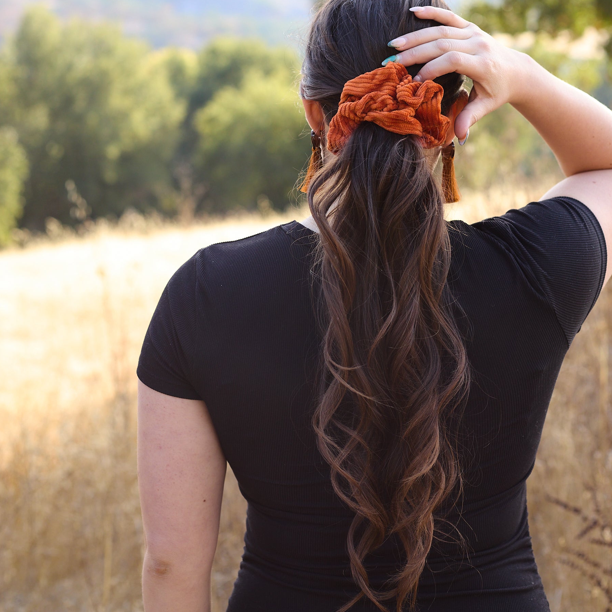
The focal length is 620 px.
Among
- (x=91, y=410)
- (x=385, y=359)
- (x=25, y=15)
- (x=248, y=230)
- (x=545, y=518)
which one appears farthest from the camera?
(x=25, y=15)

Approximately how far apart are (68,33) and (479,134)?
21.3m

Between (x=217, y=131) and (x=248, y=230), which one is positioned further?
(x=217, y=131)

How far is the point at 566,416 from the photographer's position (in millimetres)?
2720

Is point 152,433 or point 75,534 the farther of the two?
point 75,534

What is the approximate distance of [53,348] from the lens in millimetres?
5658

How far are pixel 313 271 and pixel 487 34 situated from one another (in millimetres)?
506

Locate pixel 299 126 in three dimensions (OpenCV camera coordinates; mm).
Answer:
(-301, -8355, 28429)

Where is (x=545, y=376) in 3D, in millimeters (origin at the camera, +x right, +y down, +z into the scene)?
(390, 115, 996)

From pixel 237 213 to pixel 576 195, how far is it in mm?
15697

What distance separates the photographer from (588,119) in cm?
118

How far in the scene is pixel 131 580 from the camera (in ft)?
8.30

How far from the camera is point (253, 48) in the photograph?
3713 cm

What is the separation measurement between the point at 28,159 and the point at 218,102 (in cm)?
983

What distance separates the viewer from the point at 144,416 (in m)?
1.00

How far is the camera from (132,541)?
259 cm

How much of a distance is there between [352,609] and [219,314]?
53 centimetres

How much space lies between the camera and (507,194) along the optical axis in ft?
10.8

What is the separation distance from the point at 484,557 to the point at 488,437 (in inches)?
8.3

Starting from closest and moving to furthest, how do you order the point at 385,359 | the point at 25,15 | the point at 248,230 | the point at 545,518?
the point at 385,359 < the point at 545,518 < the point at 248,230 < the point at 25,15

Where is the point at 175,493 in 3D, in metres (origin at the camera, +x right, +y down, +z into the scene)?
(-0.22, 0.31, 1.04)

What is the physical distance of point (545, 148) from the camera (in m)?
4.13

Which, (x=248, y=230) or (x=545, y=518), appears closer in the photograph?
(x=545, y=518)
